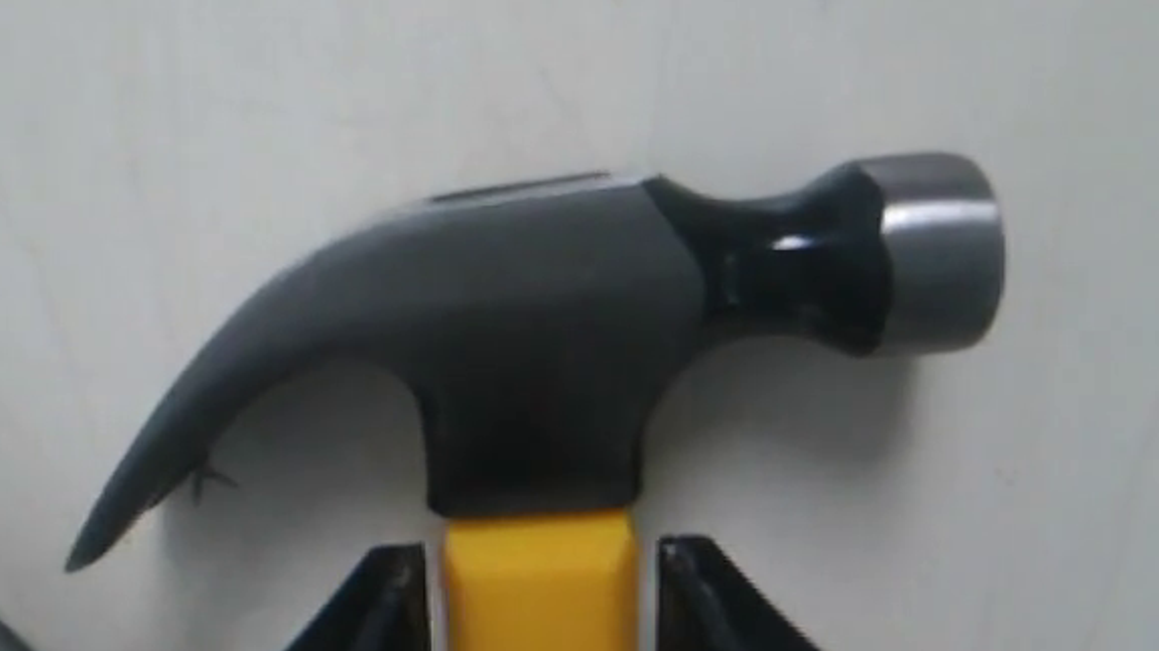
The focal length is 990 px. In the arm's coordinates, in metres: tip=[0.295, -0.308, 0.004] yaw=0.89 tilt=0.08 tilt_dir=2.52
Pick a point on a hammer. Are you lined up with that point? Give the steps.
Hammer: at (537, 313)
Spot straight below the gripper: (539, 614)
Error right in the image: about -0.001 m
Error up in the image: about 0.038 m
Image right, in the arm's axes = (cos(yaw), sin(yaw)) = (cos(0.89), sin(0.89)) = (0.629, 0.777)
Image up, in the arm's axes = (-sin(yaw), cos(yaw)) = (-0.777, 0.629)
Move = error right * image right + error up * image up = -0.001 * (0.629, 0.777) + 0.038 * (-0.777, 0.629) = (-0.030, 0.023) m
Goal = tip + move = (0.295, -0.308) + (-0.030, 0.023) = (0.265, -0.285) m
Length of the move = sqrt((-0.030)^2 + 0.023^2) = 0.038 m
Lined up (within 0.02 m)? 0.038 >= 0.02, so no
